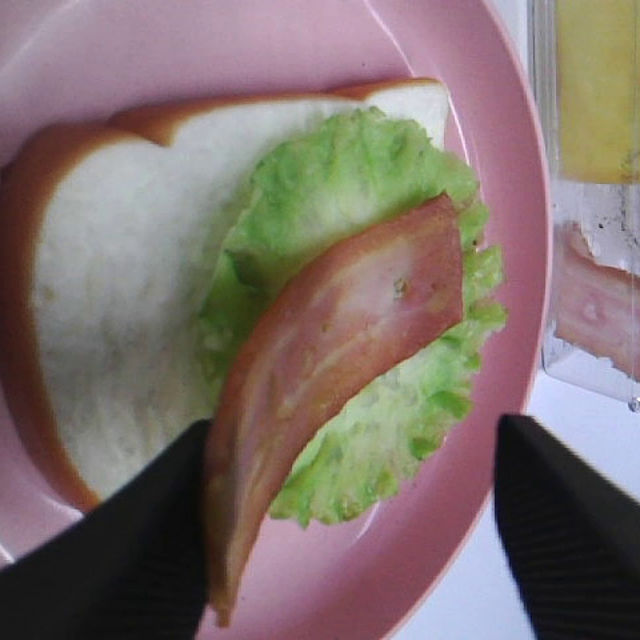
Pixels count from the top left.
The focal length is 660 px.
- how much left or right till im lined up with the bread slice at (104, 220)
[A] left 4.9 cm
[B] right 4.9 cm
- [A] left 4.9 cm
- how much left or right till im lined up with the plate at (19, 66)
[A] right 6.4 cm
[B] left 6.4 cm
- [B] left 6.4 cm
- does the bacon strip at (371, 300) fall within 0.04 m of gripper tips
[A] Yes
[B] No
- [B] No
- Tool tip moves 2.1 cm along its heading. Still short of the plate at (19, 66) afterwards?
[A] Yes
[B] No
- [A] Yes
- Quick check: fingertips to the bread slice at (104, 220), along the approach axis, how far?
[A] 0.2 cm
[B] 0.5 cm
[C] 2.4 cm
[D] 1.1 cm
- [C] 2.4 cm
